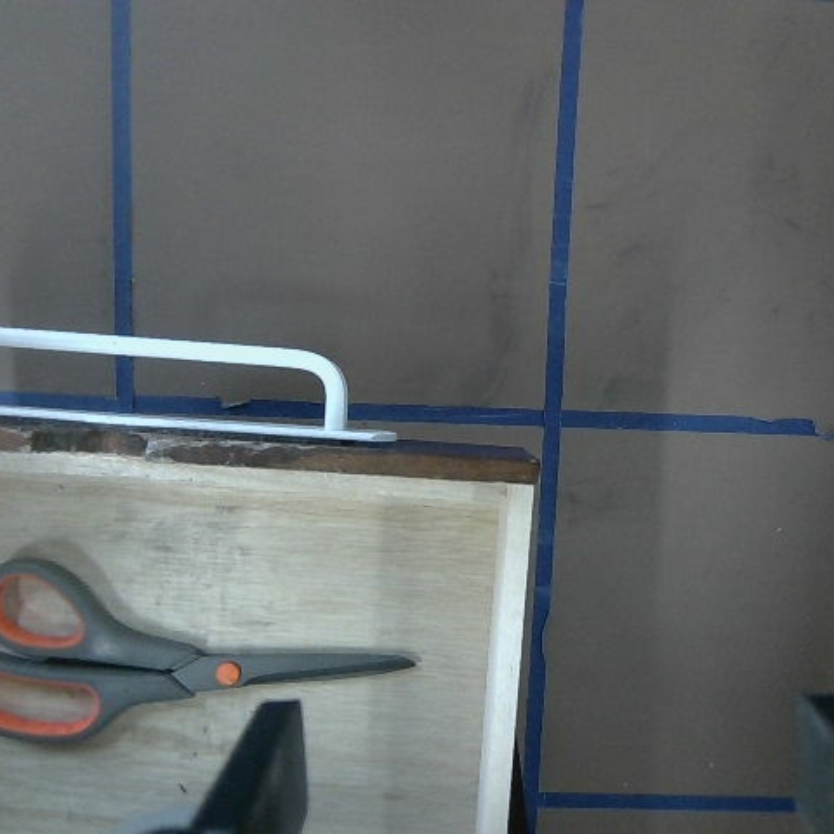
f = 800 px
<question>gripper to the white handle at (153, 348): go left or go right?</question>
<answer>left</answer>
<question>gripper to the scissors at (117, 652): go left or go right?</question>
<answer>left</answer>
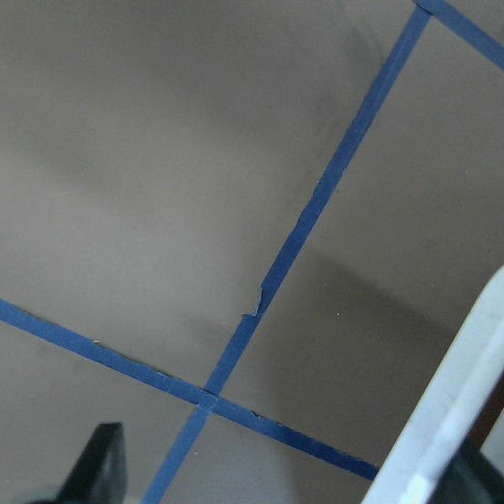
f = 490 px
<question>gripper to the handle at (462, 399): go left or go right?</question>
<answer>right</answer>
